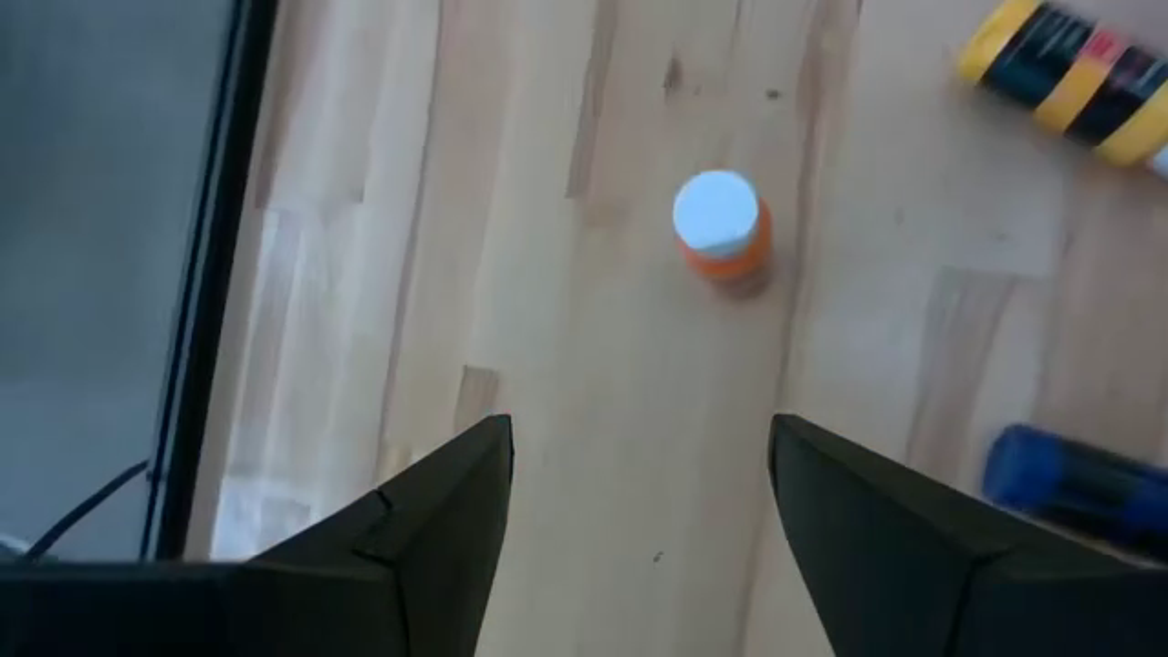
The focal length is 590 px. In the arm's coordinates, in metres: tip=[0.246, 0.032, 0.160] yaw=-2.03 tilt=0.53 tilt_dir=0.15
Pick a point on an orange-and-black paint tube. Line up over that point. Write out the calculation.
Orange-and-black paint tube: at (1044, 55)
Where the gripper would land: (734, 402)
Offset right in the picture ~ 0.120 m
Offset up in the picture ~ 0.131 m
Picture right, in the arm's axes = (cos(yaw), sin(yaw)) = (cos(-2.03), sin(-2.03)) = (-0.443, -0.896)
Picture up, in the arm's axes = (-sin(yaw), cos(yaw)) = (0.896, -0.443)
Move = offset right * picture right + offset up * picture up = 0.120 * (-0.443, -0.896) + 0.131 * (0.896, -0.443) = (0.064, -0.166) m
Target = tip + move = (0.246, 0.032) + (0.064, -0.166) = (0.310, -0.134) m
Distance to move = sqrt(0.064**2 + (-0.166)**2) = 0.178 m
Lined up to begin with (within 0.02 m)? 0.178 >= 0.02, so no
